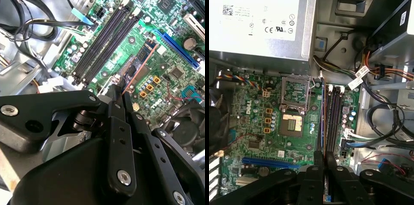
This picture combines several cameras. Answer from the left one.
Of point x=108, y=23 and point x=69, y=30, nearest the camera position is point x=69, y=30.
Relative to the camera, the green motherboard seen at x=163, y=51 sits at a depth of 28.7 centimeters.
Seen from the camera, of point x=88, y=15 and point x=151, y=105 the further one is point x=151, y=105.
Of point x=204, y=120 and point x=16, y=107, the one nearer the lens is point x=16, y=107.
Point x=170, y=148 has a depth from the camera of 10.2 centimeters.
